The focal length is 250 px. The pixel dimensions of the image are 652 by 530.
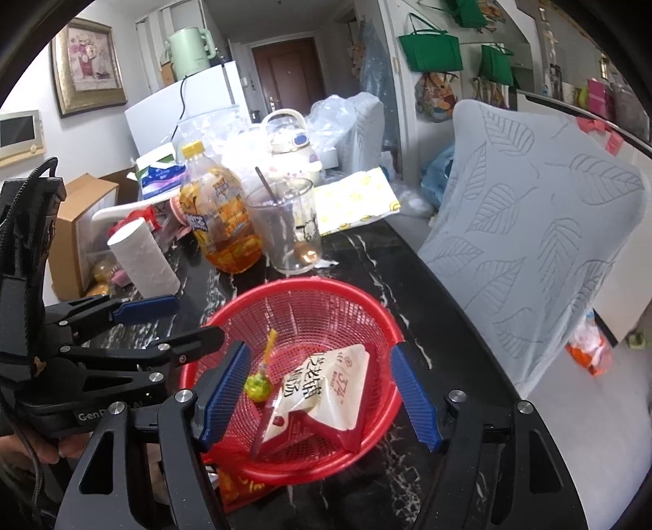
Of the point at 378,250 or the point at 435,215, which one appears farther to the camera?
the point at 435,215

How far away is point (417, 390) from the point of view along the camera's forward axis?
0.083 metres

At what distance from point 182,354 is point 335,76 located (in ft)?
11.607

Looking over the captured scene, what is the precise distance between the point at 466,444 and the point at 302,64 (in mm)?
4018

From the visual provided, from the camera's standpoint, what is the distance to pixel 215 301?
1.078ft

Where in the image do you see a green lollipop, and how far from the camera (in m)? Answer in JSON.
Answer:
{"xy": [257, 385], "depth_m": 0.195}

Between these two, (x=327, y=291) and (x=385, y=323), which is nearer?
(x=385, y=323)

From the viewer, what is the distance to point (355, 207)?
1.227 ft

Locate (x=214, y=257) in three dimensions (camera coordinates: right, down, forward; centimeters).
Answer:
(-15.5, -3.1, 34.4)

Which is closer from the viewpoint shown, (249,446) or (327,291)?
(249,446)

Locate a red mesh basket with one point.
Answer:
[305, 285]

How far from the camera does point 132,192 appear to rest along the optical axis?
0.618 meters

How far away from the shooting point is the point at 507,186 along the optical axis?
1.133 ft

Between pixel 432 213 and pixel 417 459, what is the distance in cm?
163.5

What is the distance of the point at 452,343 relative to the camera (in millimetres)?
217

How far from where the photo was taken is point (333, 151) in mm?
561

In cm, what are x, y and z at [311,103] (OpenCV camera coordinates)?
(-14.2, -256.4, 303.1)

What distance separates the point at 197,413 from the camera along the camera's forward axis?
0.227 feet

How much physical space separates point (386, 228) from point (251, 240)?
0.681 feet
